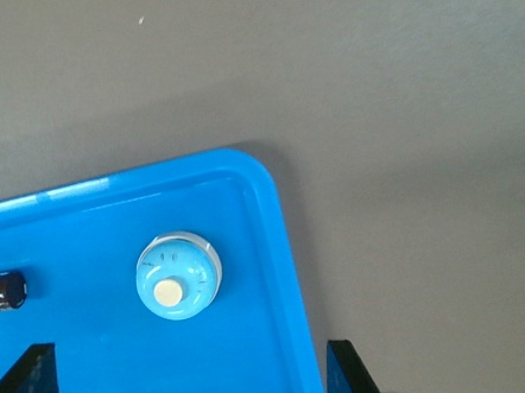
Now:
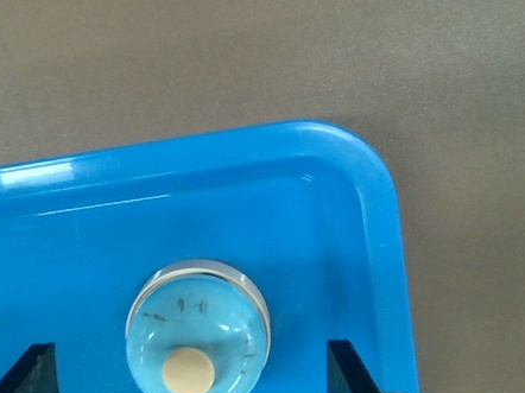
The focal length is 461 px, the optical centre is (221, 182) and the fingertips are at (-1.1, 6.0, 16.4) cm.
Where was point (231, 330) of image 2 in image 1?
[190, 268]
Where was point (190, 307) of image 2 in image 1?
[167, 257]
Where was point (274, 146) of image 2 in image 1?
[208, 165]
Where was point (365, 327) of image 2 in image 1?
[268, 267]
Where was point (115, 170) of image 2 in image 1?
[120, 185]
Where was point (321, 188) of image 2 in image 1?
[239, 188]
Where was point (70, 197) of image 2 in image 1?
[99, 200]
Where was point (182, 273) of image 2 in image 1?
[164, 239]
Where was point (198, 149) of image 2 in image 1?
[164, 171]
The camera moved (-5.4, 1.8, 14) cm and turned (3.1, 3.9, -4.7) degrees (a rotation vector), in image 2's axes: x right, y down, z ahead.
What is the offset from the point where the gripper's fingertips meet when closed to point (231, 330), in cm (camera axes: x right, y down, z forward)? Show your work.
In image 1: (190, 268)
Lens distortion: small
Without the rotation = (190, 268) rotated by (-3.1, -3.9, 4.7) degrees = (150, 291)
Parallax in x = 150 − 231 = -81 px
Pixels from centre = 150 − 221 = -71 px
Depth = (focal length × move right − pixels from centre × move ahead) ÷ parallax = (461 × (-5.4) − (-71) × 14) ÷ (-81) = (-2489.4 − (-994)) ÷ (-81) = -1495.4 ÷ (-81) = 18.5 cm
Right of the camera = (x − centre x) × depth ÷ focal length = (231 − 221) × 18.5 ÷ 461 = 0.4 cm
Down from the camera = (y − centre y) × depth ÷ focal length = (330 − 182) × 18.5 ÷ 461 = 5.9 cm
Offset = (right, down, depth) − fingertips = (0.4, 5.9, 18.5) − (-1.1, 6.0, 16.4) = (1.5, -0.1, 2.1) cm
Between the fingers? no
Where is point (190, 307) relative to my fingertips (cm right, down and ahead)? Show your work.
In image 1: (167, 257)
Lens distortion: small
Without the rotation = (167, 257) rotated by (-3.1, -3.9, 4.7) degrees = (127, 278)
Parallax in x = 127 − 190 = -63 px
Pixels from centre = 127 − 221 = -94 px
Depth = (focal length × move right − pixels from centre × move ahead) ÷ parallax = (461 × (-5.4) − (-94) × 14) ÷ (-63) = (-2489.4 − (-1316)) ÷ (-63) = -1173.4 ÷ (-63) = 18.6 cm
Right of the camera = (x − centre x) × depth ÷ focal length = (190 − 221) × 18.6 ÷ 461 = -1.3 cm
Down from the camera = (y − centre y) × depth ÷ focal length = (307 − 182) × 18.6 ÷ 461 = 5.0 cm
Offset = (right, down, depth) − fingertips = (-1.3, 5.0, 18.6) − (-1.1, 6.0, 16.4) = (-0.2, -1.0, 2.2) cm
Between the fingers? no
